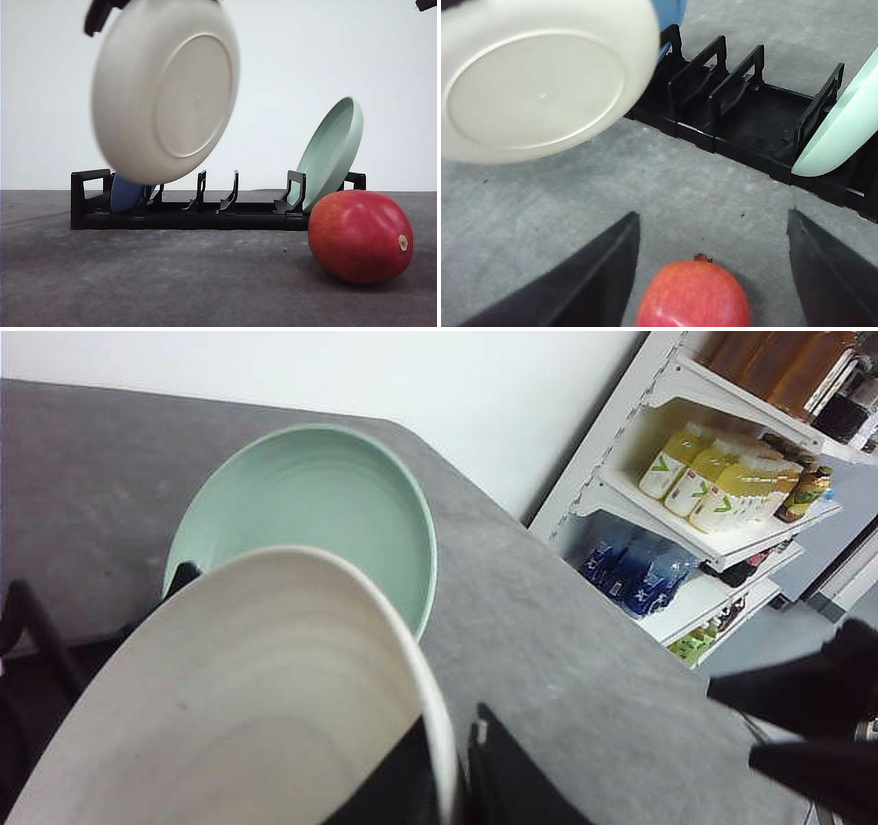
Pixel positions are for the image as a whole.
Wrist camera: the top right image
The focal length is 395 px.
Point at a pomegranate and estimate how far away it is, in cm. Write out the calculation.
Pixel: (691, 300)
Edge pixels: (644, 296), (746, 296)
Size in the image = 746 - 644 = 102 px
Real size ≈ 6.9 cm
Depth = focal length · real size / size in the image = 395 · 6.9 / 102 = 26.7 cm
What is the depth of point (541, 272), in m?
0.357
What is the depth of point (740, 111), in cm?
46.2
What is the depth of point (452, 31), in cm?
23.2
